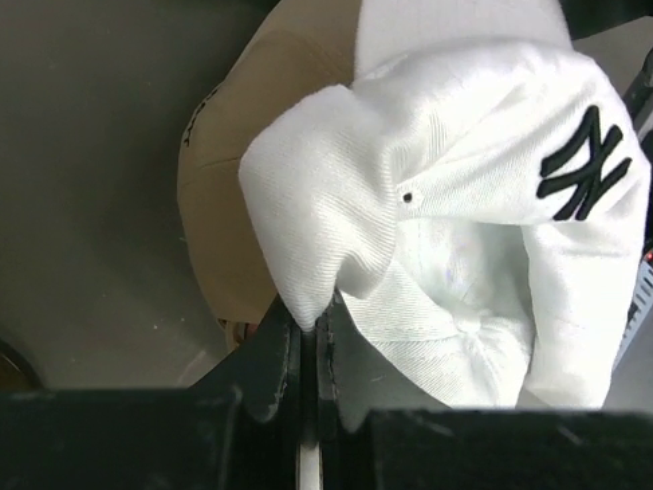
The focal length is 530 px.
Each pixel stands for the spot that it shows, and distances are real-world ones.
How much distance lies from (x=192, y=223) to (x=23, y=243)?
0.702ft

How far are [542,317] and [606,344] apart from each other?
2.9cm

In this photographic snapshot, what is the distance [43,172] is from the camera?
380mm

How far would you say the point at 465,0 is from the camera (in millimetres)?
163

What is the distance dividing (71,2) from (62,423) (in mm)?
442

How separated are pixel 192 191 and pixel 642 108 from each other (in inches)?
22.02

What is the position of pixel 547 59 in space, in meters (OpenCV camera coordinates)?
(0.063, -0.053, 0.150)

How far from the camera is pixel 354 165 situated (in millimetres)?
120

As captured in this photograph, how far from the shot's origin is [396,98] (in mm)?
129

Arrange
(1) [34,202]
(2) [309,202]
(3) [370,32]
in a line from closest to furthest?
(2) [309,202]
(3) [370,32]
(1) [34,202]

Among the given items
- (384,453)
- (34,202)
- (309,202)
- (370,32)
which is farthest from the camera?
(34,202)

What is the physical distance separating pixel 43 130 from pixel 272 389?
37.9 centimetres

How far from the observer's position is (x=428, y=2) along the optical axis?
0.520 feet

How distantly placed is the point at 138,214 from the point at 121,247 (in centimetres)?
2.9

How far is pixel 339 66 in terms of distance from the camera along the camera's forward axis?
20.8 cm

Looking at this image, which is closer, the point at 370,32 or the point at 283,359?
the point at 283,359

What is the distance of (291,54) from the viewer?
0.740ft

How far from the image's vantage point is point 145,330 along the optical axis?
40.4 cm

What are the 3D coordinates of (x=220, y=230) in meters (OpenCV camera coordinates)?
(-0.046, -0.006, 0.226)

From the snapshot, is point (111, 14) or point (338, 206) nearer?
point (338, 206)

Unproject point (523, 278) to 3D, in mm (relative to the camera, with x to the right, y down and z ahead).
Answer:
(77, 13, 209)

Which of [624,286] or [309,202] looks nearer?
[309,202]

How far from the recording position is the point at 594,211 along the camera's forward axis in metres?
0.187
